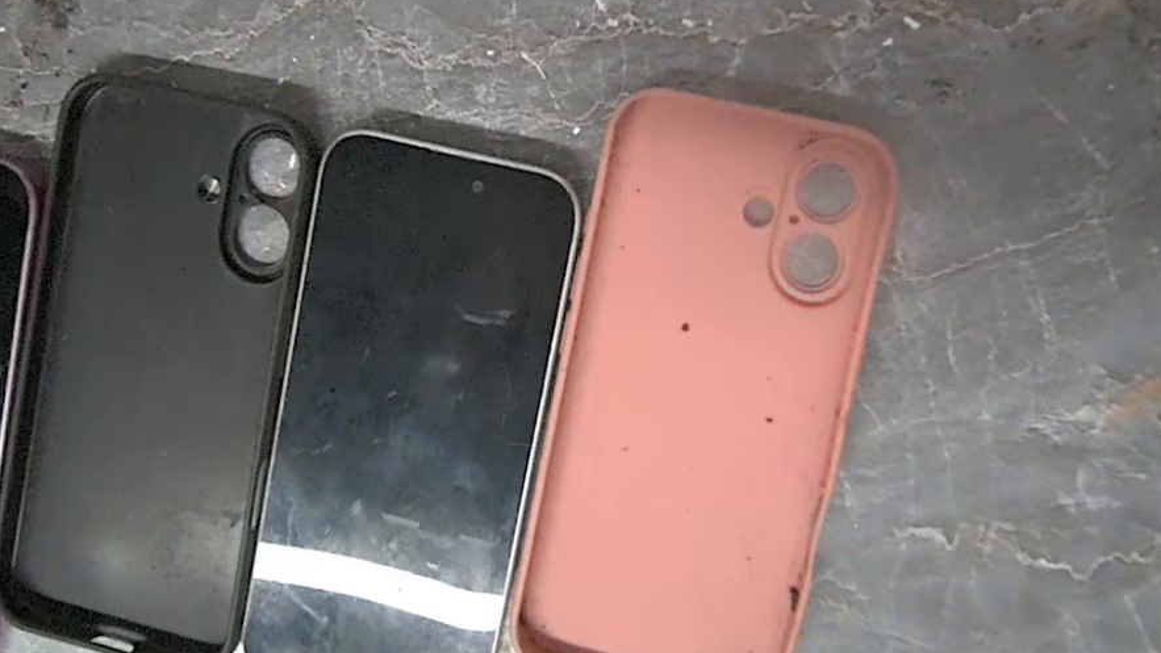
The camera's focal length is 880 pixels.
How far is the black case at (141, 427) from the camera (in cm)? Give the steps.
Physical size ≈ 15.3 cm
Edge pixels: (105, 649), (197, 89)
Size in the image = √((197 − 105)² + (649 − 89)²) = 568 px
Distance from the camera = focal length × physical size ÷ size in the image = 880 × 15.3 ÷ 568 = 23.7 cm
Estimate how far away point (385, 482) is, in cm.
24.7
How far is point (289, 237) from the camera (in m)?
0.24
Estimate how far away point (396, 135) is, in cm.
23.4
